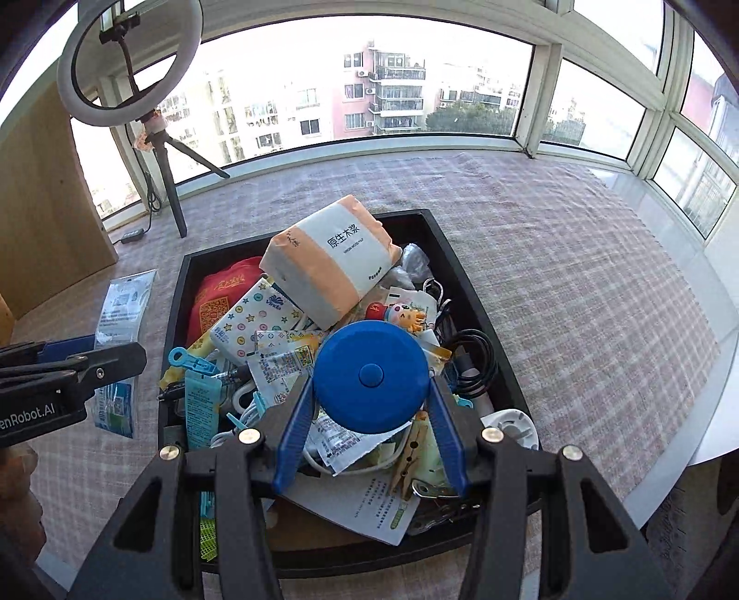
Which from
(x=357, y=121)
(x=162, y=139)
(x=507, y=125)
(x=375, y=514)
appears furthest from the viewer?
(x=507, y=125)

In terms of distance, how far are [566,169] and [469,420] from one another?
2.564 feet

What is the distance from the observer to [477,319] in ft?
0.802

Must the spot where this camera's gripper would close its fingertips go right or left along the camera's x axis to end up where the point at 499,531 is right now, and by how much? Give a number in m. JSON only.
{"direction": "right", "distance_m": 0.027}

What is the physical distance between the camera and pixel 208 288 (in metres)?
0.276

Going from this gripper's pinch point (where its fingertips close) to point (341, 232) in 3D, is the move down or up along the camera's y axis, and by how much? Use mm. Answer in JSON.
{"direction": "up", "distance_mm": 100}

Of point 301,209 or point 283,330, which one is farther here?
point 301,209

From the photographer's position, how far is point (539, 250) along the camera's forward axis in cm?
36.5

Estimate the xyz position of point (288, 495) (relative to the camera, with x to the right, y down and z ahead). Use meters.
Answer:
(-0.061, 0.140, 0.171)

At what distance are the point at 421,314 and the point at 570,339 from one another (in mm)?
208

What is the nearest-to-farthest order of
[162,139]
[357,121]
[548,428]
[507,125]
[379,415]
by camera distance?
[379,415] < [548,428] < [162,139] < [357,121] < [507,125]

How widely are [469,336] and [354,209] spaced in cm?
15.6

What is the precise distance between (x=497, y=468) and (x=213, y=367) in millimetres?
226

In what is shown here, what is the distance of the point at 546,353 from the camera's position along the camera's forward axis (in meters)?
0.273

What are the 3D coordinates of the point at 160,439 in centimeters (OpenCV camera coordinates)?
(-18.3, 11.5, 17.6)

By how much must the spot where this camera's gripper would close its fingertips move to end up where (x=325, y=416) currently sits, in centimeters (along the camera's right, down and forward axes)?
(-3.0, 3.4, 4.3)

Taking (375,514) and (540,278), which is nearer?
(375,514)

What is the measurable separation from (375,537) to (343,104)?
63.1 centimetres

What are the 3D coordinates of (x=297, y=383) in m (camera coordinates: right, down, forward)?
(-0.029, 0.030, 0.109)

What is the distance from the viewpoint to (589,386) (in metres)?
0.246

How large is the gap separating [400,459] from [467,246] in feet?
0.948

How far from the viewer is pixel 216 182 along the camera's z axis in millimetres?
461

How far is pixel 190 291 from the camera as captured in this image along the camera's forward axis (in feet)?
0.928

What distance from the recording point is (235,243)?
308 mm

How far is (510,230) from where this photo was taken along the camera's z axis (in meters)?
0.388

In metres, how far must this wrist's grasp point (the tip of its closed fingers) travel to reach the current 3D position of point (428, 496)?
0.103
